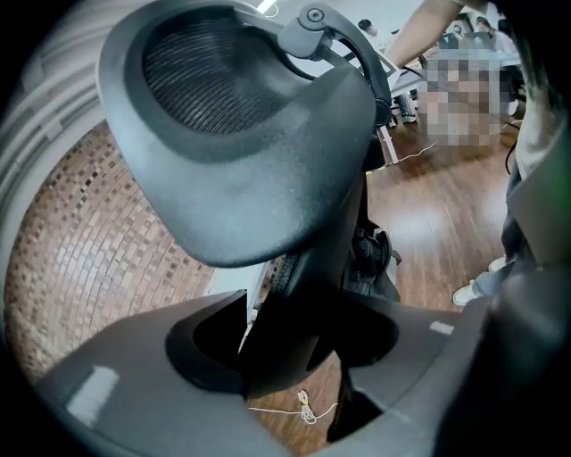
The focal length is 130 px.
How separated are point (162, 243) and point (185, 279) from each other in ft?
0.980

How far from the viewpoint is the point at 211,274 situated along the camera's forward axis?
0.921 metres

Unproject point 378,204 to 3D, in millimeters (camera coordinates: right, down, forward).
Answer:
(883, -203, 1113)

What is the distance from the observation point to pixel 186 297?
0.760 meters

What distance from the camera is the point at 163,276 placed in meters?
0.686

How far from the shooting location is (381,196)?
3.704 feet

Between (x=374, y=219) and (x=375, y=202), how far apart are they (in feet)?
0.658

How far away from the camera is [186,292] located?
2.523 ft

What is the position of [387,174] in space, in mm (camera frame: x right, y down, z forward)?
(1099, -558, 1186)

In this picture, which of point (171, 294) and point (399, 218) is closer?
point (171, 294)

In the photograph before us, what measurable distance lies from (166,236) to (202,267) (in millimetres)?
342

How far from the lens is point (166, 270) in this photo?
2.319 ft

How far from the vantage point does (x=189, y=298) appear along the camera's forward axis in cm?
77.2

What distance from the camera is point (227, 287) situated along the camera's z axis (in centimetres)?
69.6

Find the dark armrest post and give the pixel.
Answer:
(312, 294)

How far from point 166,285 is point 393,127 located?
323.4cm
